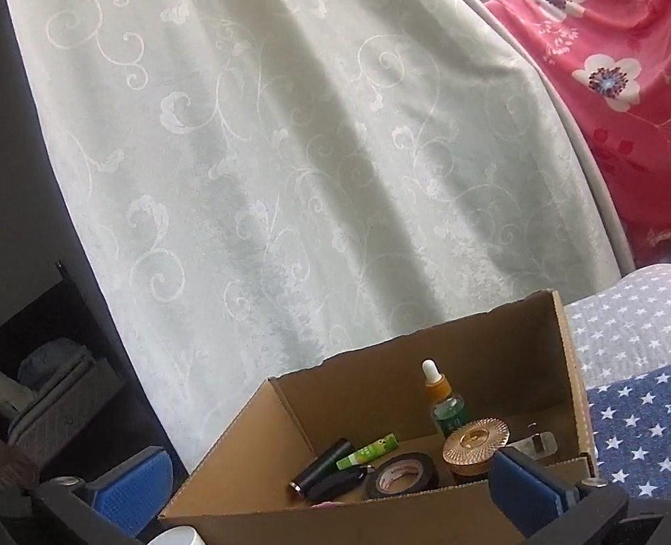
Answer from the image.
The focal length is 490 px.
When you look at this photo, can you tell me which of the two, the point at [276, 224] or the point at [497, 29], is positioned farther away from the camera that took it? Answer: point at [497, 29]
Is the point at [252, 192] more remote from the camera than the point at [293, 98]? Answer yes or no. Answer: No
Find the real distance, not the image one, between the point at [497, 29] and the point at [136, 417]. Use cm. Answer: 232.5
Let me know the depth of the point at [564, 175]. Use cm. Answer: 107.5
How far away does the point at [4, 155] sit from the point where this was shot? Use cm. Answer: 213.1
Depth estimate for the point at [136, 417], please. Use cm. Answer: 234.0
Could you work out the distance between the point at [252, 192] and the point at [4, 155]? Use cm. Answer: 216.2
